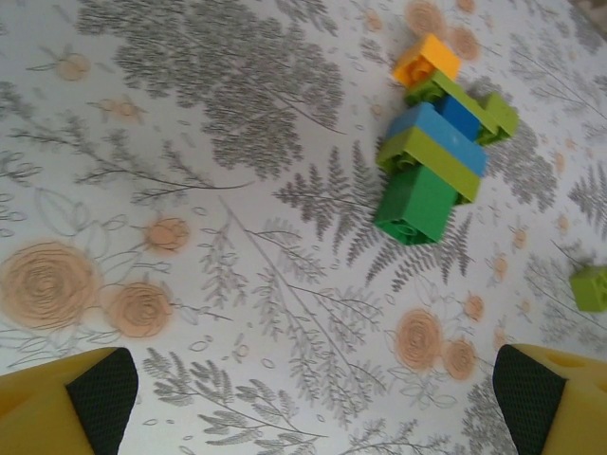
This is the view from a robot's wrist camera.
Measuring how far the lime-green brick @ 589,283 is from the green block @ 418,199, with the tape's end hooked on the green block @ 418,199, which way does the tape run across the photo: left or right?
right
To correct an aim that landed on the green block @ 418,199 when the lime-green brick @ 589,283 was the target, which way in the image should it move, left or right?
right
